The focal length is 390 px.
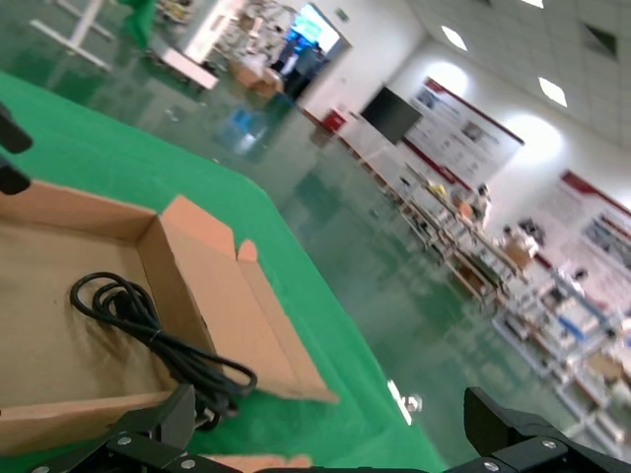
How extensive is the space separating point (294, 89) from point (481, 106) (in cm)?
296.3

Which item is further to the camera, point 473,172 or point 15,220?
point 473,172

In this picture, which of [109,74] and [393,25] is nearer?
[109,74]

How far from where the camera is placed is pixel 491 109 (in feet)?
17.552

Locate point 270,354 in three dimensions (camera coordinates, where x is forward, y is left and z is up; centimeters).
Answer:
(48.8, 5.9, -14.7)

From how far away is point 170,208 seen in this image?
513 mm

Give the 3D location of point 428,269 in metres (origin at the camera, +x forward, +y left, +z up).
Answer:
(4.386, -1.259, -0.353)

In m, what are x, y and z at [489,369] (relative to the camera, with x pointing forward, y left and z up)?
(3.178, -1.425, -1.083)

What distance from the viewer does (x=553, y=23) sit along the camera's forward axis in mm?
3942

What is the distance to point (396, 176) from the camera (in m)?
5.874

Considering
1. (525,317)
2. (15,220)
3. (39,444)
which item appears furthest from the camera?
(525,317)

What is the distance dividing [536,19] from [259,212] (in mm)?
4688

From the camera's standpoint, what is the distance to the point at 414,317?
3.069 m

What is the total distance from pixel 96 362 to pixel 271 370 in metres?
0.178

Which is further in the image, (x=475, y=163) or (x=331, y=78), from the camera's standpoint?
(x=331, y=78)

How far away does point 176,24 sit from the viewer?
176.78 inches

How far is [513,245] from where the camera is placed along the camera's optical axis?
4.447 m

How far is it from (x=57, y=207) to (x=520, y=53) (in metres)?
5.606

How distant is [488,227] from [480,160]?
970 mm

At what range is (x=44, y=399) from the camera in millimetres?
293

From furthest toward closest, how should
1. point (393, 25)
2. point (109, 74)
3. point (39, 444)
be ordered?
1. point (393, 25)
2. point (109, 74)
3. point (39, 444)

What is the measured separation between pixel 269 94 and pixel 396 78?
213.3 cm

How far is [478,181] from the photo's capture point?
5.121 m
